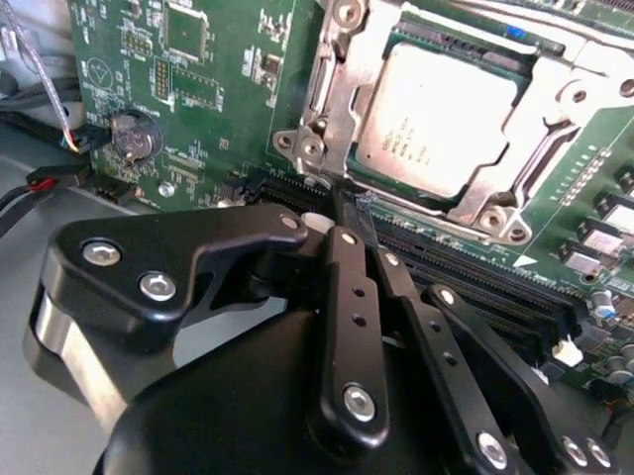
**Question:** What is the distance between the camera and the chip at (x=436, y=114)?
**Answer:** 12.2 centimeters

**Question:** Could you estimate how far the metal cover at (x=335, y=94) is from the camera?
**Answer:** 12.9 centimeters

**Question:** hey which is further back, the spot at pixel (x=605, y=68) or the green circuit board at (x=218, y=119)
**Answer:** The green circuit board at (x=218, y=119)

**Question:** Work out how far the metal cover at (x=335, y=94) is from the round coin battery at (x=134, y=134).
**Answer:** 9.3 centimeters

